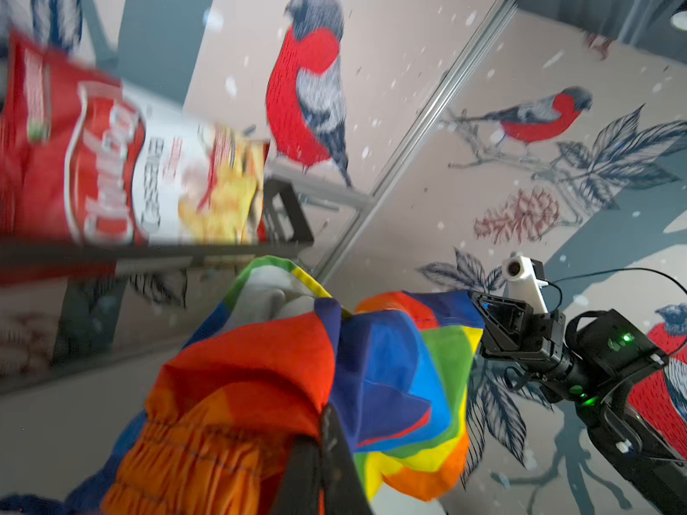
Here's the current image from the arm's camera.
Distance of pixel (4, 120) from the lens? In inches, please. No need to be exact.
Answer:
7
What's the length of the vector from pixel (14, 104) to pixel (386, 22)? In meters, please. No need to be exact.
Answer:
0.54
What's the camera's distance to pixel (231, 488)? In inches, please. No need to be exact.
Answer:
3
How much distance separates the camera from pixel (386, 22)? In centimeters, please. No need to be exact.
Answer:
52
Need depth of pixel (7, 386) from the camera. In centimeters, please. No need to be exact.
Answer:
40
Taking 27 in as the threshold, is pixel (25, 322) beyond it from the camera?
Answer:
No.
